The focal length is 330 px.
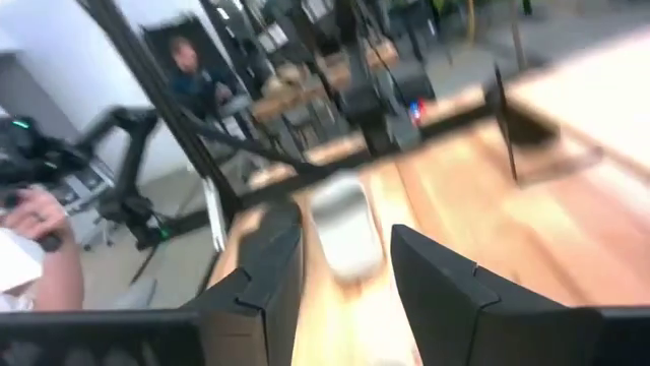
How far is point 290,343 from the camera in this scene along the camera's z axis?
8.8cm

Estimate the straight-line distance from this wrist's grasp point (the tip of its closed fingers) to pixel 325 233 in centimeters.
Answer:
42.2

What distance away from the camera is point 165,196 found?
395.7 centimetres

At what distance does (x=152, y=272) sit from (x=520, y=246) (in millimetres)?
686

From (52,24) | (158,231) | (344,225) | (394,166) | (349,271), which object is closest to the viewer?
(349,271)

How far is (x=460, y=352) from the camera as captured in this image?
0.066 metres

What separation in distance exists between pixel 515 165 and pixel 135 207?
798mm

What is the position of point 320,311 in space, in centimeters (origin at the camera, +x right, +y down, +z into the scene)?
(-0.4, 16.9, 42.8)

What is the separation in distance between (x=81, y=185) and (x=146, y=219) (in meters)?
3.185

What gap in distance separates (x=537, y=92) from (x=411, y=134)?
0.323 metres

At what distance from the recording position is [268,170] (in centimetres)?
92.2

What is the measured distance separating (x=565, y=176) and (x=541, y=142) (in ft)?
0.298

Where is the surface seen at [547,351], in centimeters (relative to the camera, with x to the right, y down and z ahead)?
(3.0, 2.3, 4.3)

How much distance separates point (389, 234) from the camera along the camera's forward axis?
1.630 ft

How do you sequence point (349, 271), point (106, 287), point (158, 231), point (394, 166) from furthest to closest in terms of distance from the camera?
point (106, 287) → point (158, 231) → point (394, 166) → point (349, 271)

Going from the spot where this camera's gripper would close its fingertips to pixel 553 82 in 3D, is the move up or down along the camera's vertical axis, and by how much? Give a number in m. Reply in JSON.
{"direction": "up", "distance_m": 0.128}

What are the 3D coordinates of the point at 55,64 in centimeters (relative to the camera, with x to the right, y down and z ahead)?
(-276.1, -119.7, 337.3)

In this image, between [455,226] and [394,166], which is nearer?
[455,226]

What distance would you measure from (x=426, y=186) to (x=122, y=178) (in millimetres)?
682

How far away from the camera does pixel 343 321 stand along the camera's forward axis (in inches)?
15.75

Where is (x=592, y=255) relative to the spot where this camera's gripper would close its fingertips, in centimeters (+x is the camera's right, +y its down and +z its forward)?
(27.0, 5.9, 23.2)

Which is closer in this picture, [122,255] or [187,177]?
[122,255]

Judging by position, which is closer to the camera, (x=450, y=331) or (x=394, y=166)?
(x=450, y=331)

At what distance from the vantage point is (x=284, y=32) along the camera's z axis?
412 mm

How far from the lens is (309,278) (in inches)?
19.24

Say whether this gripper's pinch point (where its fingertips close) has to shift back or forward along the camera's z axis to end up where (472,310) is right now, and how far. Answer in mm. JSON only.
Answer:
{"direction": "back", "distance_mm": 49}

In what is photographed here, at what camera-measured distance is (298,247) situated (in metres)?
0.092
